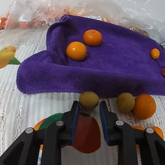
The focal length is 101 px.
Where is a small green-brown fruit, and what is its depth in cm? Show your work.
Location: (89, 100)
Edge pixels: (78, 101), (99, 99)
Span in pixels = sqrt((99 - 78)^2 + (101 - 99)^2) = 21 px
Actual span: about 2.5 cm
Distance = focal length * actual span / span in pixels = 101 * 2.5 / 21 = 12.0 cm
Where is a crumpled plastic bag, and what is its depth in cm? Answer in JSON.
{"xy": [82, 5], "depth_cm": 24.6}
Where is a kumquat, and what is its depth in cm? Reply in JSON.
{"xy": [155, 53], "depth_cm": 25.4}
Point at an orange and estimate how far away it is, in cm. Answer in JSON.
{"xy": [144, 106], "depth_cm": 12.0}
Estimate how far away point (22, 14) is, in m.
0.185
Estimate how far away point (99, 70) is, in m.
0.124
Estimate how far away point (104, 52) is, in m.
0.211
